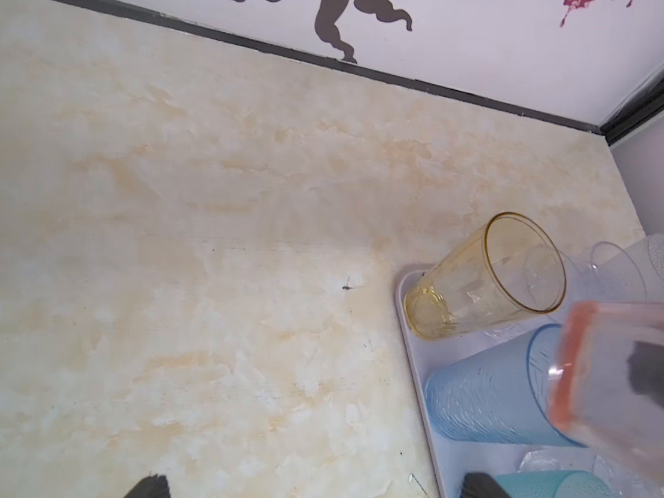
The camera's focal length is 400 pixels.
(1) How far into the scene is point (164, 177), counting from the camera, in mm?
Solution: 389 mm
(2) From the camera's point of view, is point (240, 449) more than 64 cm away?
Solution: no
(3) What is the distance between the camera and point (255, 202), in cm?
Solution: 41.9 cm
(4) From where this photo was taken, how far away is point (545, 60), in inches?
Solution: 26.4 in
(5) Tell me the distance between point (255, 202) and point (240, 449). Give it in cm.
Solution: 22.3 cm
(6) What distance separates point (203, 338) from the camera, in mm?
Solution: 343 mm
